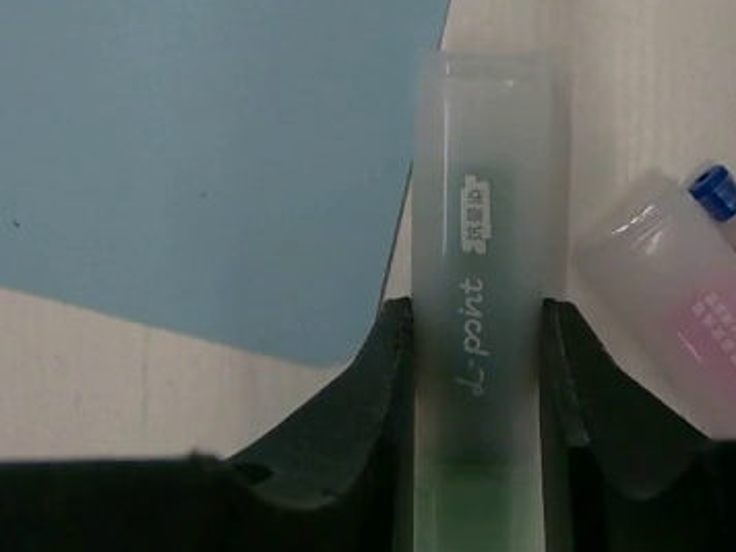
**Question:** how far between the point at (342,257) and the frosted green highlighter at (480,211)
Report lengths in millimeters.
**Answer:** 33

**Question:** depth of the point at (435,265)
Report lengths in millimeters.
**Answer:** 143

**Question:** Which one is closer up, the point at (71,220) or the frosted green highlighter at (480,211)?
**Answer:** frosted green highlighter at (480,211)

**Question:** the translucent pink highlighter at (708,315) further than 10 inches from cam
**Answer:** no

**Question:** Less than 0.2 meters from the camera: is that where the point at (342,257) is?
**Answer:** yes

